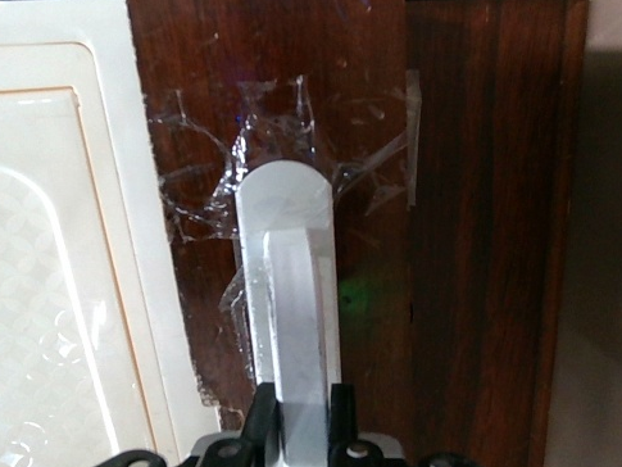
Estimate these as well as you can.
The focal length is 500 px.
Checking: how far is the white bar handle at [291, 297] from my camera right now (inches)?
5.5 in
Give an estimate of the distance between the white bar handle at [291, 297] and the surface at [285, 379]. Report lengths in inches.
0.9 in
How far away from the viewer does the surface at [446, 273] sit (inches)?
11.3 in
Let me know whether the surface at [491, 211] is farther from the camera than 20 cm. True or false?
True
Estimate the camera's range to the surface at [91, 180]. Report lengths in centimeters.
26.2 cm
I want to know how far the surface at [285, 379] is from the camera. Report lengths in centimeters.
14.0 cm
